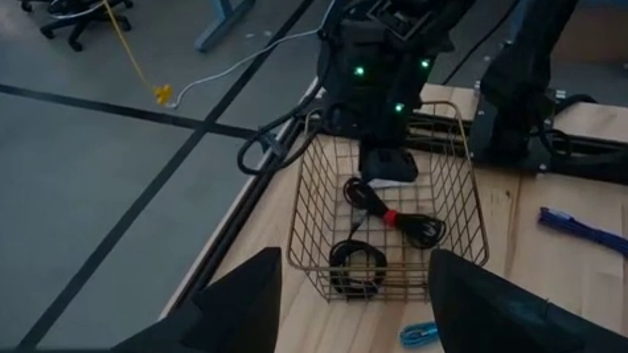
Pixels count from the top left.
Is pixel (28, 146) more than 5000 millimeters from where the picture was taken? no
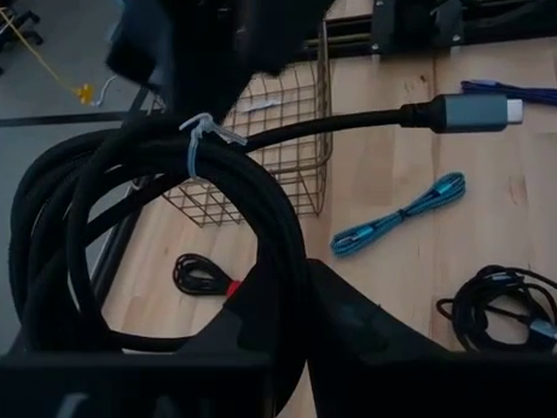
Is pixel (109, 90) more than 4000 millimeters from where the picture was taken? no
